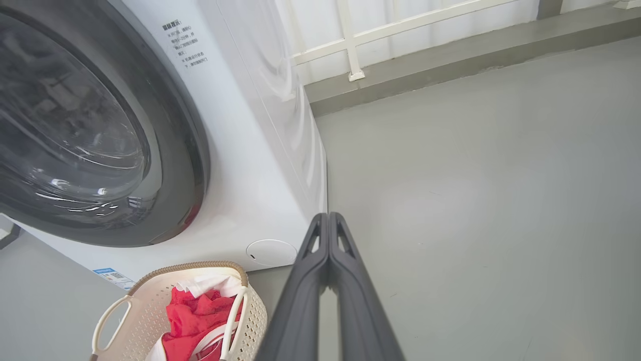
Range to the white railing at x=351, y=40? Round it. 113 centimeters
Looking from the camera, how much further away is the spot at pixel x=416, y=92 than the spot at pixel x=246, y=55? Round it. 78 centimeters
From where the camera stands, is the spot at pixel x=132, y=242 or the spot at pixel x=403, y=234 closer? the spot at pixel x=132, y=242
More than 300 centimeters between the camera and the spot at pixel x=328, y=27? no
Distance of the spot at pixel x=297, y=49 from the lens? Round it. 119 centimeters
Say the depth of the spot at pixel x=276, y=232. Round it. 51 centimeters
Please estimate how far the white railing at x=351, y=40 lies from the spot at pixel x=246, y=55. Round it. 97 centimeters
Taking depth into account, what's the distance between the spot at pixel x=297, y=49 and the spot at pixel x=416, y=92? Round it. 61 centimeters
